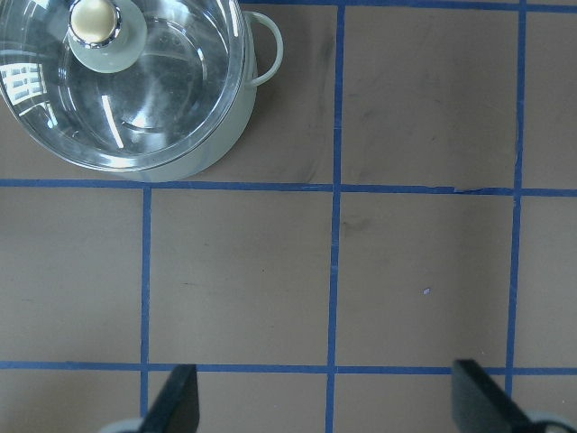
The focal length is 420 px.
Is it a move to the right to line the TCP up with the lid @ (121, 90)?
no
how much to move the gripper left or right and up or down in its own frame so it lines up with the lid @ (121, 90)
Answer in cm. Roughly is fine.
The gripper should go 20cm to the left and 17cm up.
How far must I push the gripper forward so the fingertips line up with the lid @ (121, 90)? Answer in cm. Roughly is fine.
It's 33cm.
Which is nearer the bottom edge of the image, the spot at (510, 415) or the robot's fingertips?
The spot at (510, 415) is nearer the bottom of the image than the robot's fingertips.
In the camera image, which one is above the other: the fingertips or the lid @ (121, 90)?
In the camera image, the lid @ (121, 90) is above the fingertips.
